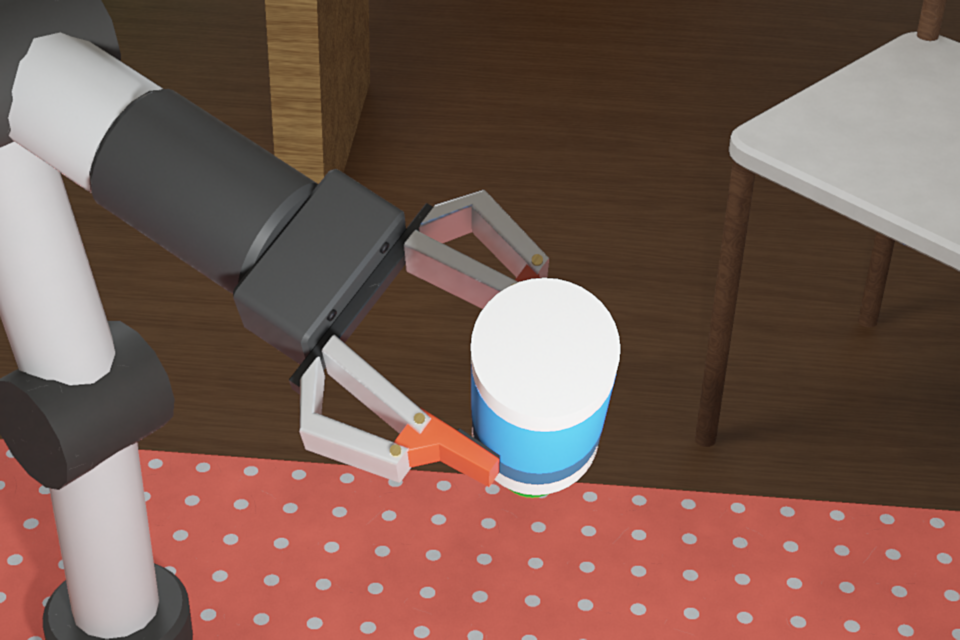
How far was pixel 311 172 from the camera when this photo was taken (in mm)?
2434

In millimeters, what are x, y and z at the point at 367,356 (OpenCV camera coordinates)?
(-158, 51, 2258)

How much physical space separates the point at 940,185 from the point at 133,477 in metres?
1.155

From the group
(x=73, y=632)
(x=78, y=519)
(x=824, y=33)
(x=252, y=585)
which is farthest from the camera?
(x=824, y=33)

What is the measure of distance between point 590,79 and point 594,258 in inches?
22.55

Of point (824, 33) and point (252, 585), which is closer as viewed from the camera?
point (252, 585)

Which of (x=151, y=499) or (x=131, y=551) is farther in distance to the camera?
(x=151, y=499)

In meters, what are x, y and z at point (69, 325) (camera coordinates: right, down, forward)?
(-0.212, 0.003, 0.833)

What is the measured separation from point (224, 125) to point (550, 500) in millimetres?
531

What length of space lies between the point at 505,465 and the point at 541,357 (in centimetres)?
7.3

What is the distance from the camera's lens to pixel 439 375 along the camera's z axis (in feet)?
7.309

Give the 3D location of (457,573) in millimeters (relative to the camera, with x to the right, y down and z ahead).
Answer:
(-15, 165, 1050)

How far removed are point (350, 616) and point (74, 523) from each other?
201 millimetres

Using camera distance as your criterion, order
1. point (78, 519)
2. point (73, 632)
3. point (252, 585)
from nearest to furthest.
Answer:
point (78, 519) → point (73, 632) → point (252, 585)

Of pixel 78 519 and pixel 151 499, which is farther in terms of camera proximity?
pixel 151 499

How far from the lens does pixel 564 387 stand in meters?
0.541

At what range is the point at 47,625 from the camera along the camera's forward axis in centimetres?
96.1

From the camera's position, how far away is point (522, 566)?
105.7cm

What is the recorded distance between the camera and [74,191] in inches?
101.64

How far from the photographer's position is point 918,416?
7.157 ft

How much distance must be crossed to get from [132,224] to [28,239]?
191mm

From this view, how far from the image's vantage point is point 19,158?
794mm

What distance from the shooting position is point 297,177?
0.628 metres
